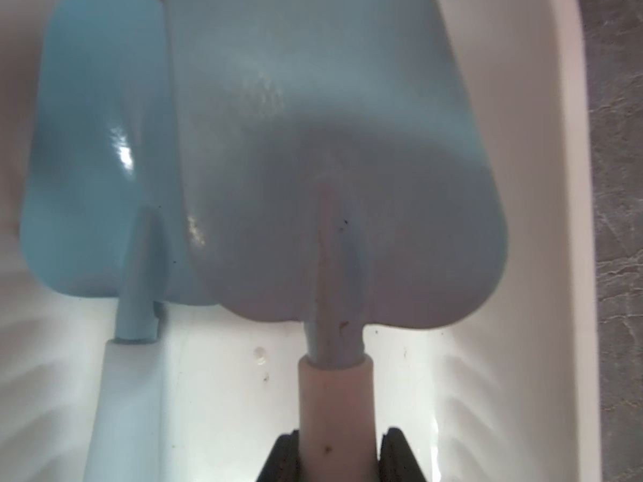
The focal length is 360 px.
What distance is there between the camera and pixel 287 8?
80 mm

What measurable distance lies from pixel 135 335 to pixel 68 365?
0.036 meters

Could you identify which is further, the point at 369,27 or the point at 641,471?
the point at 641,471

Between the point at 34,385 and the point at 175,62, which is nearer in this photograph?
the point at 175,62

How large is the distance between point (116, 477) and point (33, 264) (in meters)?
0.070

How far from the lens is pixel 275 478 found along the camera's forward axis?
0.249ft

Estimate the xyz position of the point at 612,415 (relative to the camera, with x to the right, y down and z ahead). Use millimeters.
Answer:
(125, 70, 148)

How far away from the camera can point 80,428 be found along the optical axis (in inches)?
5.43

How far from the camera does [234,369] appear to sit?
136mm

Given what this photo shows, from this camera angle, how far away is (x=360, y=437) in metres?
0.074

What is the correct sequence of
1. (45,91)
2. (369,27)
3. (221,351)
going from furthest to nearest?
1. (221,351)
2. (45,91)
3. (369,27)

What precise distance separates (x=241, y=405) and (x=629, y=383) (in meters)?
0.161

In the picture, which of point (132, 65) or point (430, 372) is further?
point (430, 372)

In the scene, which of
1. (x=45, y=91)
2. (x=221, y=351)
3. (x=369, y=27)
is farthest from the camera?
(x=221, y=351)

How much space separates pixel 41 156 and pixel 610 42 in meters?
0.207

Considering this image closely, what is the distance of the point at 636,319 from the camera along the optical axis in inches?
5.71

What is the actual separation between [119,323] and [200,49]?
0.087 metres

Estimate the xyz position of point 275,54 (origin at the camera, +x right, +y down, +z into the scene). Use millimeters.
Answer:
(-10, -38, 80)

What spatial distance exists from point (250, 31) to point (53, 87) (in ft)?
0.232

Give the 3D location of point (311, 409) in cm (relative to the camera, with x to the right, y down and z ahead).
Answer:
(-0.2, 3.3, 7.5)

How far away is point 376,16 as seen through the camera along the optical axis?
7.9cm

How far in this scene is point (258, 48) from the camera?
0.080 meters

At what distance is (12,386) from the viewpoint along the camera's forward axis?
116 millimetres
